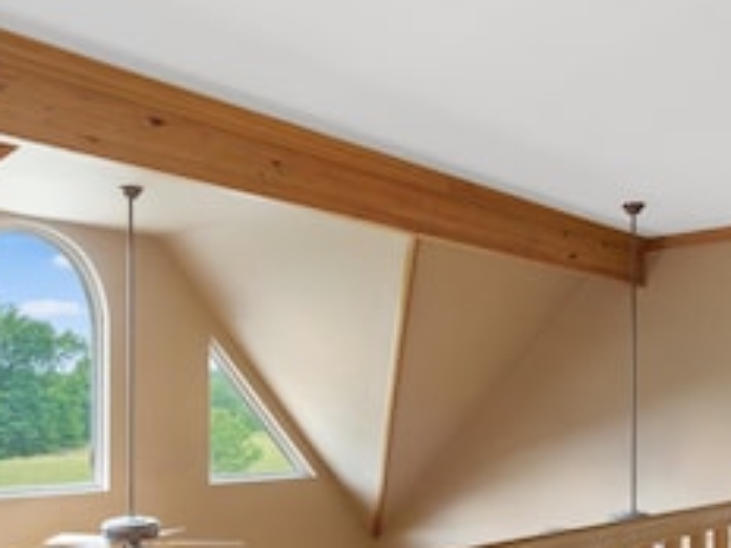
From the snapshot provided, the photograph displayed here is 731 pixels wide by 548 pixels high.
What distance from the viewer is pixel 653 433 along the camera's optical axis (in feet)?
21.0

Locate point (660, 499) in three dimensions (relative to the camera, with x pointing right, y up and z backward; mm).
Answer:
(2034, -1569, -6330)

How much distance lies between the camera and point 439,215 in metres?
5.02

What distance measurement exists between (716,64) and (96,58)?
218 cm

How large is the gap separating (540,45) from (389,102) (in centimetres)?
75

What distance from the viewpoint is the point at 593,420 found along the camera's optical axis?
22.1 ft

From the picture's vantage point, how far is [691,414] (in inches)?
247

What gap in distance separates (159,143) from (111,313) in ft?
8.28

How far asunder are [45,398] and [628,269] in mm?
3910

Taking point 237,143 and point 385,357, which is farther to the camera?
point 385,357

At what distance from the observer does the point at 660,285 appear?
6.57 m

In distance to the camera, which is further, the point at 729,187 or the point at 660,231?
the point at 660,231

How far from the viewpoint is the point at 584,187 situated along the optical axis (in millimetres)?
5282

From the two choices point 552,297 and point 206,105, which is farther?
point 552,297

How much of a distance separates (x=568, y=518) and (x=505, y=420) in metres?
0.89

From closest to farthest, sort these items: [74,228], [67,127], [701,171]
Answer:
1. [67,127]
2. [701,171]
3. [74,228]

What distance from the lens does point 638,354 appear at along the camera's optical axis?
21.6ft

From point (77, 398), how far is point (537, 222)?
9.97 ft

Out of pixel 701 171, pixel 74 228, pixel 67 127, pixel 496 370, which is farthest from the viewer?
pixel 496 370

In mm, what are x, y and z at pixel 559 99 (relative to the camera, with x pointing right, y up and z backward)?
(759, 654, -3847)

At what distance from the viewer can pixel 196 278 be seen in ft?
20.7

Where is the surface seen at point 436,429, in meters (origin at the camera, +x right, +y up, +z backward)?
(0.55, -1.22, -7.13)

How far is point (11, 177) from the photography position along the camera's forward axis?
467 centimetres
